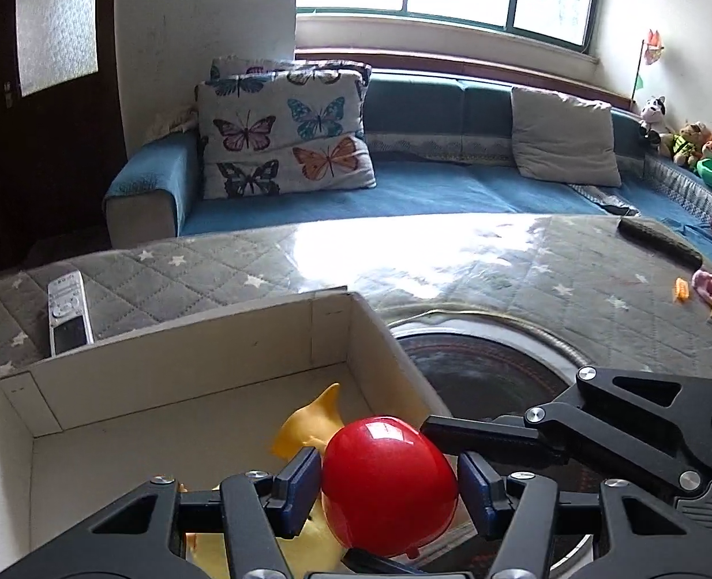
Operator: Checking: how far is the surface at [145, 204] from my camera right now?
A: 19 centimetres
B: 60 centimetres
C: 33 centimetres
D: 107 centimetres
Robot: D
Operator: Checking: how far is the surface at [628, 164] from my camera right now?
A: 397 centimetres
B: 96 centimetres
C: 196 centimetres
Robot: C
Operator: Checking: how far is the surface at [627, 267] from my camera right now?
A: 51 centimetres
B: 24 centimetres
C: 111 centimetres
D: 239 centimetres
Robot: A
Operator: Checking: how far is the surface at [221, 44] from my camera right now?
A: 227 centimetres
B: 334 centimetres
C: 105 centimetres
D: 154 centimetres
Robot: D
Operator: Checking: how far is the surface at [406, 519] from my camera right now?
A: 7 centimetres
B: 13 centimetres
C: 24 centimetres
Robot: B
Operator: Checking: how far is the surface at [80, 73] from my camera right now?
A: 164 centimetres
B: 296 centimetres
C: 50 centimetres
D: 90 centimetres
Robot: A
Operator: Looking at this photo, what's the depth of the surface at [408, 84]?
A: 297 centimetres
B: 169 centimetres
Robot: B
Operator: Quick check: how far is the surface at [627, 267] from the surface at [628, 164]?
A: 111 centimetres
B: 194 centimetres
Robot: B
